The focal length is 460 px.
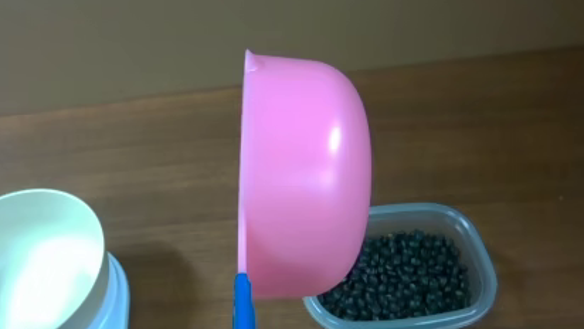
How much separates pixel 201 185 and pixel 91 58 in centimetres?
23.8

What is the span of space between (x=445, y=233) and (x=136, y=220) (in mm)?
334

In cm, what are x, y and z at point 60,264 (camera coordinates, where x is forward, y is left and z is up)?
(43.5, 23.3, -10.0)

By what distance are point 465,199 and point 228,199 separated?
26.9 cm

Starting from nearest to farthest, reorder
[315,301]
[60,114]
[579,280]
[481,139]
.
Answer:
[315,301] < [579,280] < [481,139] < [60,114]

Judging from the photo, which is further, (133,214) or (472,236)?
(133,214)

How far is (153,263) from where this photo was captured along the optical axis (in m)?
0.48

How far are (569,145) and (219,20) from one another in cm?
45.7

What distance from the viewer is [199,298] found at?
0.46 metres

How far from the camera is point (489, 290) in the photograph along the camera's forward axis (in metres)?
0.38

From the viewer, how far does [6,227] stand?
0.42 metres

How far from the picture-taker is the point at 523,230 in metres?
0.51

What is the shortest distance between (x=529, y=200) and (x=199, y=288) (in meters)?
0.38

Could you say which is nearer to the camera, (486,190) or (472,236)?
(472,236)

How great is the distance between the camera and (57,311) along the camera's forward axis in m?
0.41

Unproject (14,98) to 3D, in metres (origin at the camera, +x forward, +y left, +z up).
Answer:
(0.633, 0.399, 0.095)

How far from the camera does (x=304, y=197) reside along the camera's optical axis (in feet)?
0.33

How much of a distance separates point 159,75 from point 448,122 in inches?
15.55

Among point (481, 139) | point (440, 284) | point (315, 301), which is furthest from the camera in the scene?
point (481, 139)

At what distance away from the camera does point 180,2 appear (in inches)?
22.44

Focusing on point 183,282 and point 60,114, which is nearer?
point 183,282

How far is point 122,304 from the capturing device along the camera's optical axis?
0.43 metres

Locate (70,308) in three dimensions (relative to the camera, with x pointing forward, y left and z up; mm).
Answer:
(407, 209, -136)
